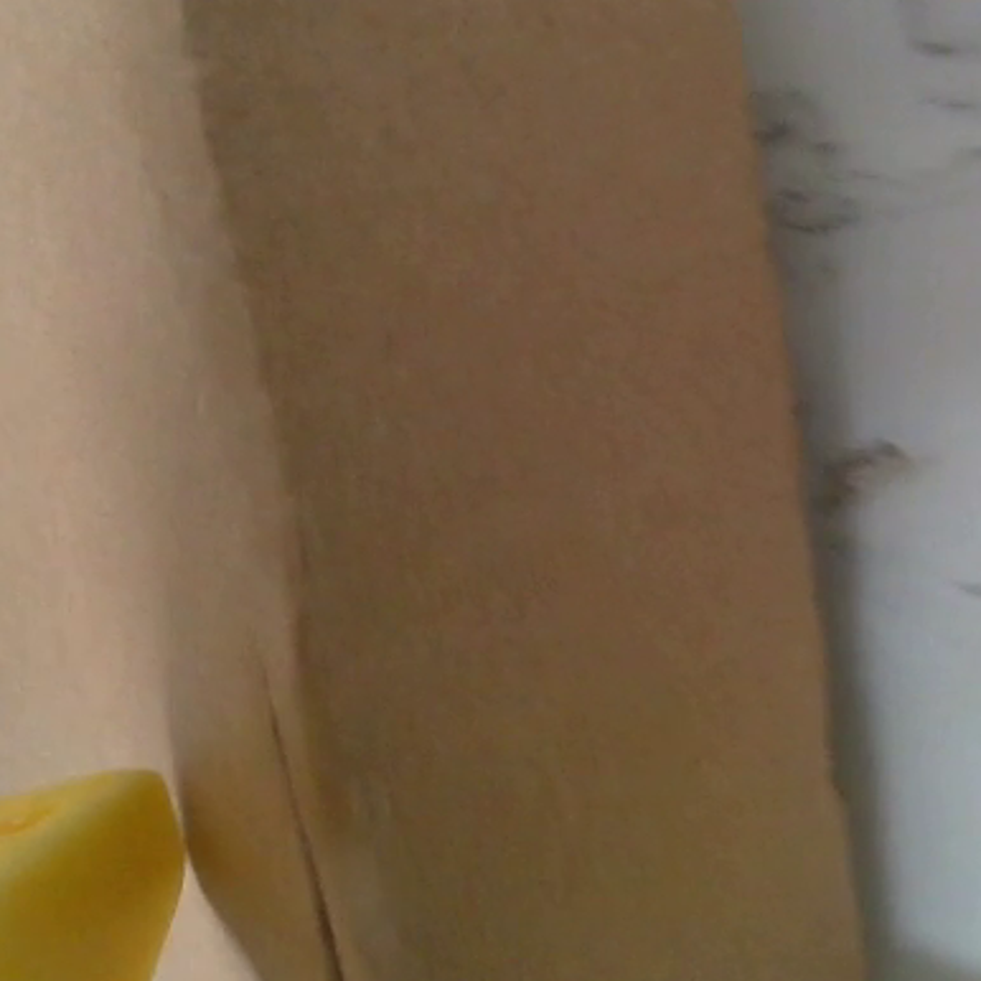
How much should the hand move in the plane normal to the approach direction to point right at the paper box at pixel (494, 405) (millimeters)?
10 millimeters left and 42 millimeters up

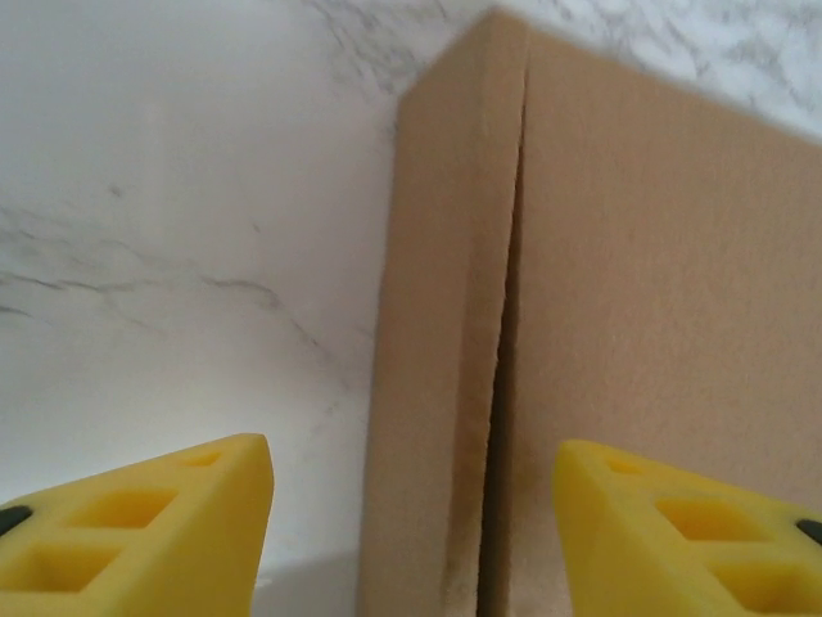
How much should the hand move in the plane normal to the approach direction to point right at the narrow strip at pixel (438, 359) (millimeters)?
5 millimeters right and 10 millimeters up

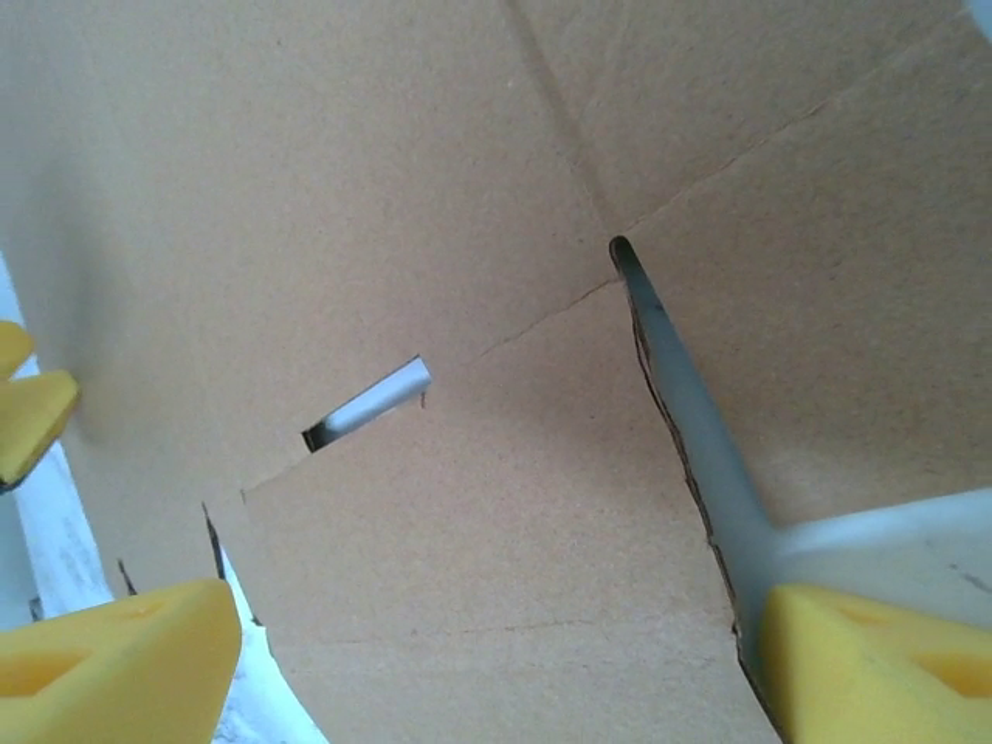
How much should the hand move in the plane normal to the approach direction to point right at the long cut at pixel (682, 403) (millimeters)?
29 millimeters right and 27 millimeters up

